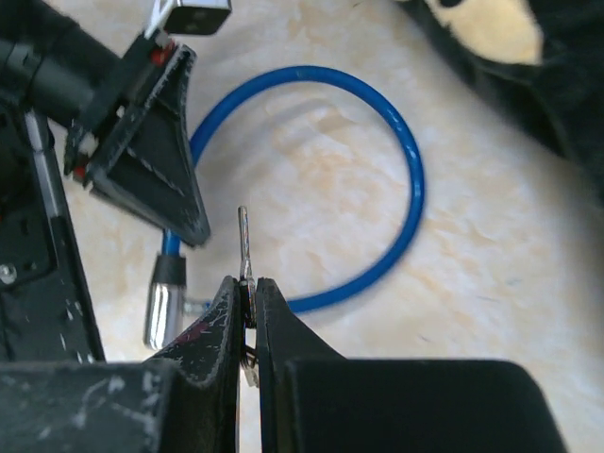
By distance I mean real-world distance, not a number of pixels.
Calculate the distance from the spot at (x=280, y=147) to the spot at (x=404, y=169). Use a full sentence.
The 3D distance between the spot at (x=280, y=147) and the spot at (x=404, y=169) comes to 0.106 m.
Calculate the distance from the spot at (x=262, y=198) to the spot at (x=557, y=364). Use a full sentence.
The 3D distance between the spot at (x=262, y=198) and the spot at (x=557, y=364) comes to 0.249 m.
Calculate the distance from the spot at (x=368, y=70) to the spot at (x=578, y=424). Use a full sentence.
The 3D distance between the spot at (x=368, y=70) and the spot at (x=578, y=424) comes to 0.318 m.
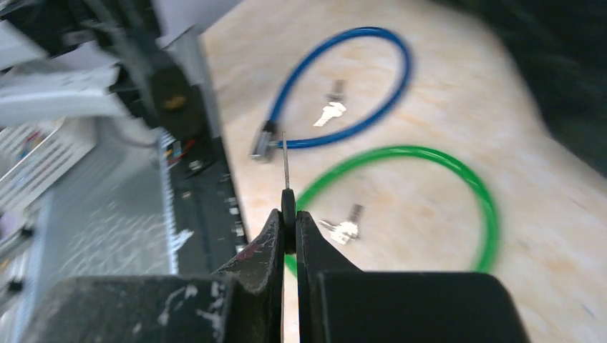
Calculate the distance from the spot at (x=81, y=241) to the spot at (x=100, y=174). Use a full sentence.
The 3D distance between the spot at (x=81, y=241) and the spot at (x=100, y=174) comes to 0.142 m.
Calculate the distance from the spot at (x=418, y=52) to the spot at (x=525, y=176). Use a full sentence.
The 3D distance between the spot at (x=418, y=52) and the spot at (x=525, y=176) comes to 0.202 m.
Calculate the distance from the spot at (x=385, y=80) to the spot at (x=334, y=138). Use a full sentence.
The 3D distance between the spot at (x=385, y=80) and the spot at (x=334, y=138) comes to 0.103 m.
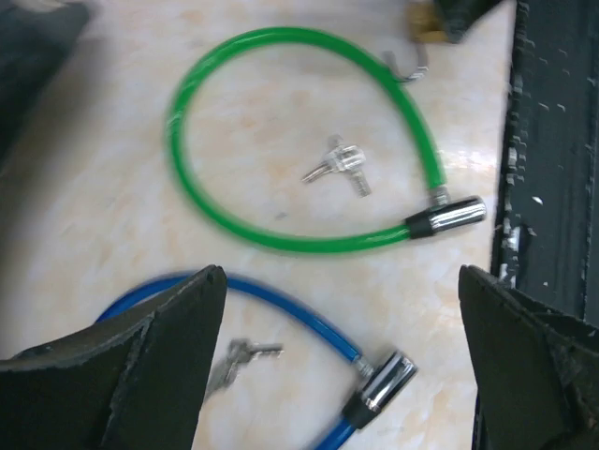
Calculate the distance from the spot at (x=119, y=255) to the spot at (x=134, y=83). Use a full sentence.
The 3D distance between the spot at (x=119, y=255) and the spot at (x=134, y=83) comes to 0.148 m.
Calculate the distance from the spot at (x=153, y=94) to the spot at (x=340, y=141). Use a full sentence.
The 3D distance between the spot at (x=153, y=94) and the spot at (x=340, y=141) comes to 0.167 m.
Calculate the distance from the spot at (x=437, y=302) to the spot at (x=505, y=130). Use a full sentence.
The 3D distance between the spot at (x=437, y=302) and the spot at (x=505, y=130) comes to 0.148 m.
